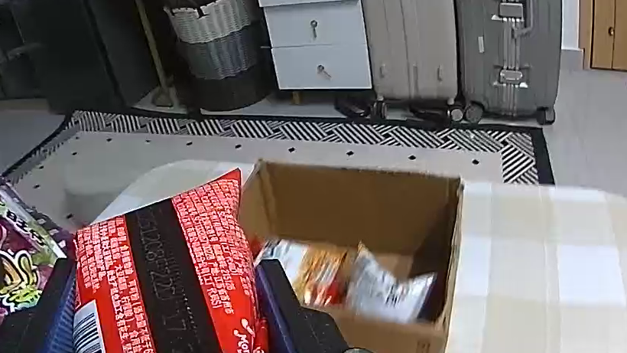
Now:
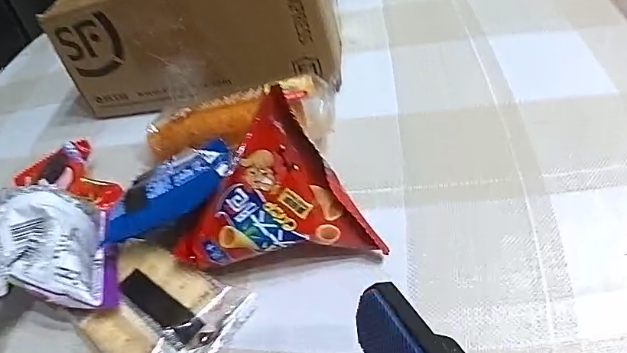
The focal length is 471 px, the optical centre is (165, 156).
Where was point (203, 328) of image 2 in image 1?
out of view
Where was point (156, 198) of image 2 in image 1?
out of view
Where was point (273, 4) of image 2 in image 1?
out of view
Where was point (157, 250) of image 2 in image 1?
out of view
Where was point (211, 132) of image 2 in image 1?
out of view
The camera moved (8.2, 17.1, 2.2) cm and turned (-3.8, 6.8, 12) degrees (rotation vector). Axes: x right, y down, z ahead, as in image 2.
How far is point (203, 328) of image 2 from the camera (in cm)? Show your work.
Match in image 1: out of view, so can't triangulate
Estimated depth ~ 19.1 cm
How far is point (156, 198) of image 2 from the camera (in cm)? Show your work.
Match in image 1: out of view, so can't triangulate
Estimated depth ~ 22.0 cm
